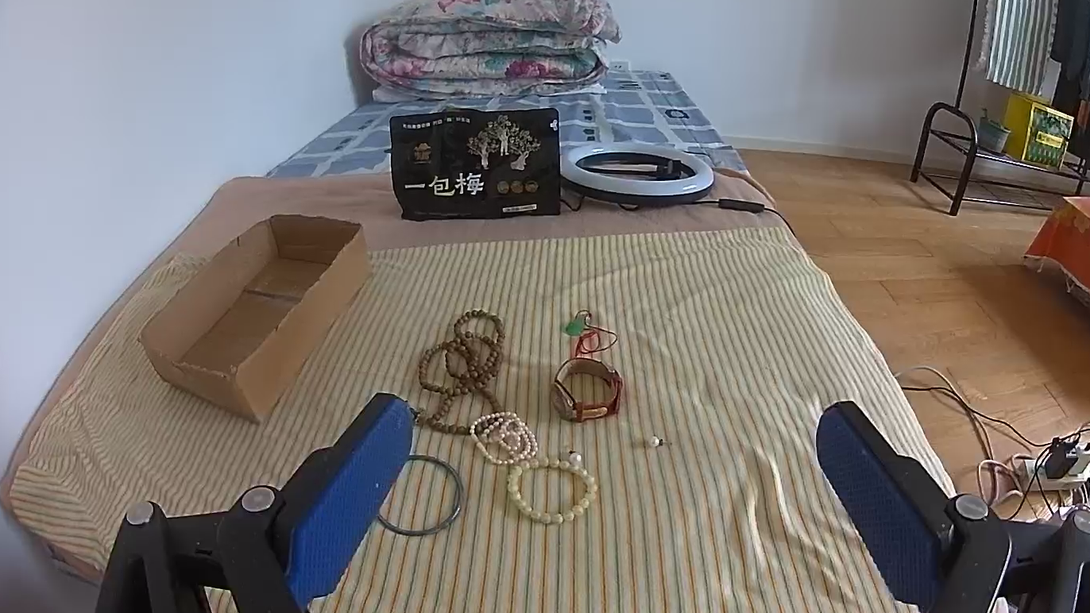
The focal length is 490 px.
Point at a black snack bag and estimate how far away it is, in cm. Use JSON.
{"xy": [458, 164], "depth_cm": 63.5}
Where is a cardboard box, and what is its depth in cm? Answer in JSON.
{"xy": [237, 333], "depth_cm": 41.6}
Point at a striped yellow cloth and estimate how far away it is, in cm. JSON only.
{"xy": [714, 594], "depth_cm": 25.3}
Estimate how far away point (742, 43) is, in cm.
174.3
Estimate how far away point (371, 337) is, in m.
0.440
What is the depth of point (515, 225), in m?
0.652
